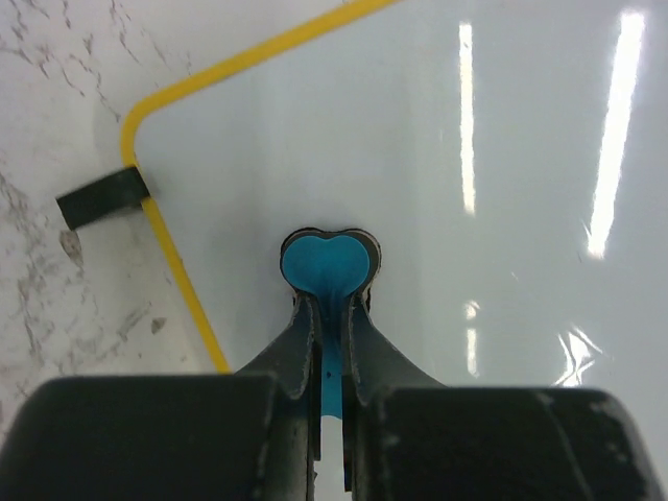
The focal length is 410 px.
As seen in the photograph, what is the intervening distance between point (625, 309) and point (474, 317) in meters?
0.069

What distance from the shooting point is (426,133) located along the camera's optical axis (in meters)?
0.173

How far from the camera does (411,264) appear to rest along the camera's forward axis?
183mm

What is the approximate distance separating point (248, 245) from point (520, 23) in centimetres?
14.7

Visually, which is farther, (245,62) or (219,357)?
(219,357)

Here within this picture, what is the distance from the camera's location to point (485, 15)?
16.3cm

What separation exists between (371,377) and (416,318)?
0.109 m

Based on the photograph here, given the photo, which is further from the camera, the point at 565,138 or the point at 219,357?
the point at 219,357

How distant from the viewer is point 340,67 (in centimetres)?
17.1

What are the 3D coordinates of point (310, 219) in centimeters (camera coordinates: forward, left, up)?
(18.3, 1.3, 1.4)

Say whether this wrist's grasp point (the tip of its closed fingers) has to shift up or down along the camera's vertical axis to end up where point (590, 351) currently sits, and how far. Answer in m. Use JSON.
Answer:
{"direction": "down", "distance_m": 0.028}

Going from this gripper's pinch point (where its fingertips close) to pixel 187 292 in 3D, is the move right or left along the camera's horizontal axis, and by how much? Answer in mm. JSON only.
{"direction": "left", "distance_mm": 71}

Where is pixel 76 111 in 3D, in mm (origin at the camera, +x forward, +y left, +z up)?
(175, 114, 61)

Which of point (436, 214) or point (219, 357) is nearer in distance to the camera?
point (436, 214)

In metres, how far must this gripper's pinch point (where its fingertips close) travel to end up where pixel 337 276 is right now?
0.013

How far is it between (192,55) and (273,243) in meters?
0.115

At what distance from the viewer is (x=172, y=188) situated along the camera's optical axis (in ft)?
0.620

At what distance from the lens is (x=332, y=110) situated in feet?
0.571

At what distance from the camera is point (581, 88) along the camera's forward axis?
167mm

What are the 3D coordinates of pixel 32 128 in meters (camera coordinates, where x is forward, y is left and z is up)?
(0.163, 0.124, 0.050)

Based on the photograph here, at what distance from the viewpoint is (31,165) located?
0.531 ft

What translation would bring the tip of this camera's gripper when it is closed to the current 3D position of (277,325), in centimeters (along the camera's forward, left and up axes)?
(4.6, 2.8, -1.6)

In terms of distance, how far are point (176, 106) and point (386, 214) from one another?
0.106 m

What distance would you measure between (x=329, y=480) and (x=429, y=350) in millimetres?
87

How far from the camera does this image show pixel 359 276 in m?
0.141
